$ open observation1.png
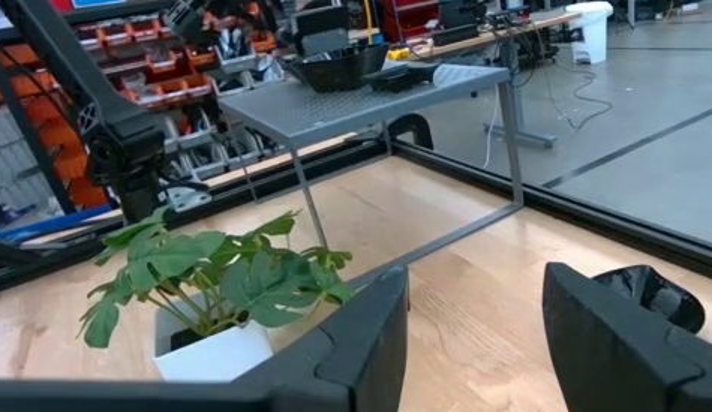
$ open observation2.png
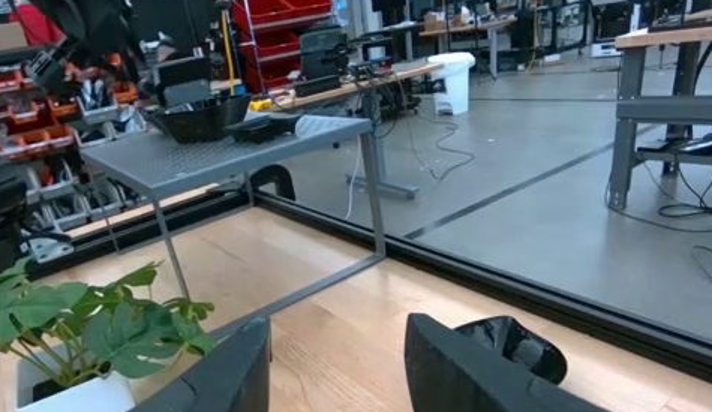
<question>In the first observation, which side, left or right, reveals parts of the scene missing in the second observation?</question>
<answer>left</answer>
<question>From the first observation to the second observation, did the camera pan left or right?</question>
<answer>right</answer>
